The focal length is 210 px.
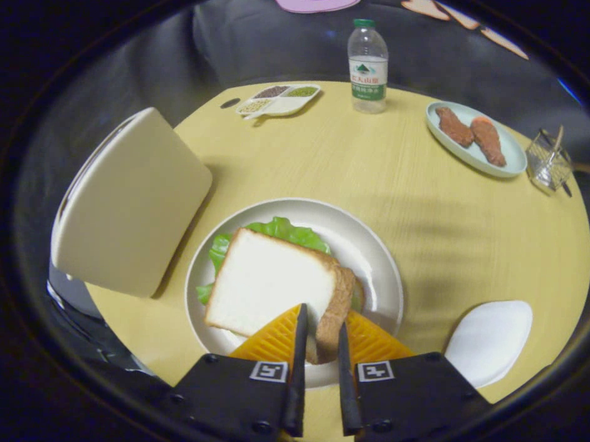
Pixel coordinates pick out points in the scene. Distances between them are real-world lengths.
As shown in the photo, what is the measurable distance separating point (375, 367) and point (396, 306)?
94mm

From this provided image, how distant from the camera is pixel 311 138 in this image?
29.6cm

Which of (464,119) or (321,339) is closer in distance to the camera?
(321,339)

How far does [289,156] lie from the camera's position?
0.282 meters

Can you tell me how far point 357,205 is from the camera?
22.0 cm

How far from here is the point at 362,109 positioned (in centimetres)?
30.7

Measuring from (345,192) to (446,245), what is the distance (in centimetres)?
13.4

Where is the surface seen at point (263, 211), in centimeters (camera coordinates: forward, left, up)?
(21.9, 3.4, 1.2)

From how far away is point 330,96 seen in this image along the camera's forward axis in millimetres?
373

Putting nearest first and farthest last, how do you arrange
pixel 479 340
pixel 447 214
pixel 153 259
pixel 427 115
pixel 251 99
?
1. pixel 479 340
2. pixel 447 214
3. pixel 153 259
4. pixel 427 115
5. pixel 251 99

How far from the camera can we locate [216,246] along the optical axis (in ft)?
0.667

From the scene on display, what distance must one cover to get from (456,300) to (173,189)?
34.5 cm

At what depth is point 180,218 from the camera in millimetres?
244

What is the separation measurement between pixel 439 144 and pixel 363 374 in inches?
13.92

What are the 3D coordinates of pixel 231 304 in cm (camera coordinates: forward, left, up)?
(14.3, 5.2, -7.3)

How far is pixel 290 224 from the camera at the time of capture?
0.666ft

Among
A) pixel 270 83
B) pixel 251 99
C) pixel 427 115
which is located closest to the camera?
pixel 427 115

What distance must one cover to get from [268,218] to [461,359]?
0.871 ft

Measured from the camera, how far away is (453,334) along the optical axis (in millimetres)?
117

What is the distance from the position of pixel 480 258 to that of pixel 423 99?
0.425 m

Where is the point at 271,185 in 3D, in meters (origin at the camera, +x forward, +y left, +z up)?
(0.261, 0.031, 0.052)

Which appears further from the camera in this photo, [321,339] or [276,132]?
[276,132]

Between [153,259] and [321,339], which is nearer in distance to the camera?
[321,339]
